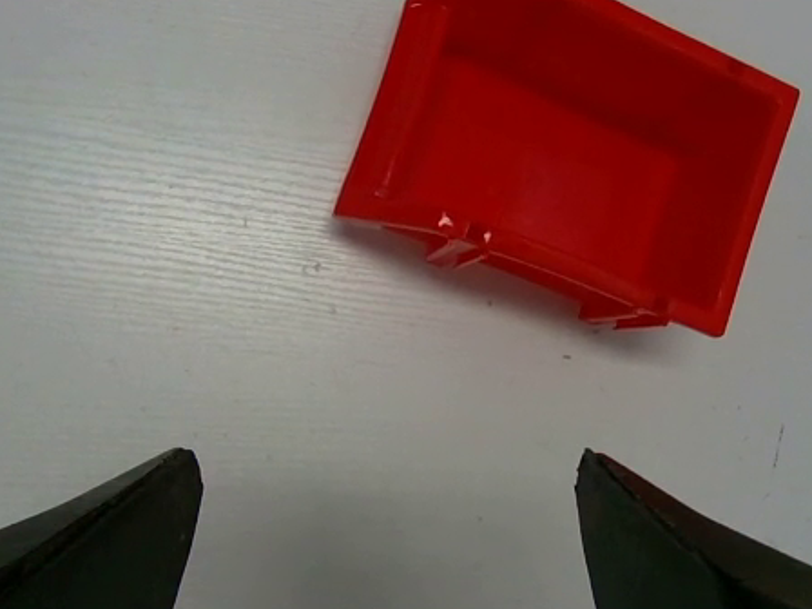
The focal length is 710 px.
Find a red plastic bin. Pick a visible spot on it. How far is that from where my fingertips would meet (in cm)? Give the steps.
Where the fingertips would meet: pixel (387, 468), depth ≈ 14.9 cm
Red plastic bin: pixel (555, 138), depth ≈ 37.6 cm
Forward = object depth - fingertip depth = 37.6 - 14.9 = 22.7 cm
Right of the fingertips ≈ 8.0 cm
Down from the fingertips ≈ -15.0 cm
Distance = √(forward² + right² + down²) = √(22.7² + 8.0² + (-15.0)²) = 28.4 cm
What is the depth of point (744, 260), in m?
0.315
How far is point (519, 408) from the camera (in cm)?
38.0
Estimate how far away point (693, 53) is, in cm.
30.6
